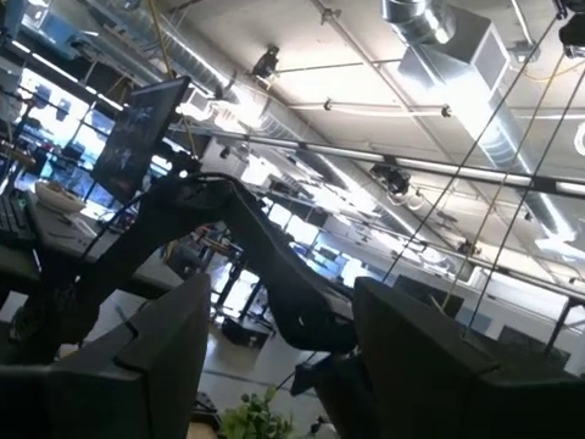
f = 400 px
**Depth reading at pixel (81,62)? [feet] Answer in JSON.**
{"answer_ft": 14}

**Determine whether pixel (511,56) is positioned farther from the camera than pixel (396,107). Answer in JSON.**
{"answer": false}

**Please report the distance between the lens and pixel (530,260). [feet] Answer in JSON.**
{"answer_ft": 16}

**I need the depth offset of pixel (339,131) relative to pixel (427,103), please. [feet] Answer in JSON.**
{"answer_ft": 4}

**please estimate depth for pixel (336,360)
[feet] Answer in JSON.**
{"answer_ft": 1}

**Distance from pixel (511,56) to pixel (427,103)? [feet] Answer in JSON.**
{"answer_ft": 3}

